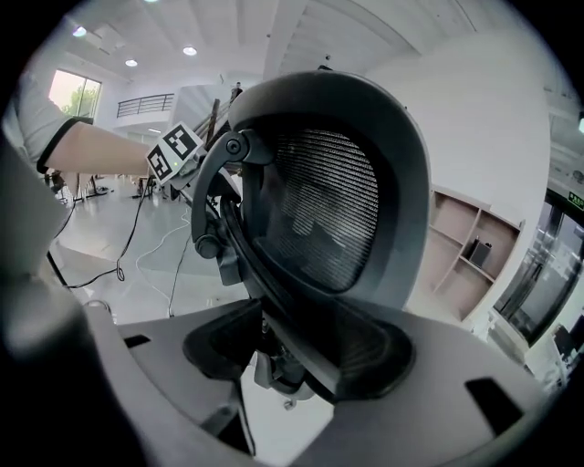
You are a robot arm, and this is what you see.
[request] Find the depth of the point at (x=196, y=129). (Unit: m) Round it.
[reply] 2.40
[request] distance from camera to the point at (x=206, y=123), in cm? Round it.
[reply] 279
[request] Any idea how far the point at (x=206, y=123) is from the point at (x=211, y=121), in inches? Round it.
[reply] 12
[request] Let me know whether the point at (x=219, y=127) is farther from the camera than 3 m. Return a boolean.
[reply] true
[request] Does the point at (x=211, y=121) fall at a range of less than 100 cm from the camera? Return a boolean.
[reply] false
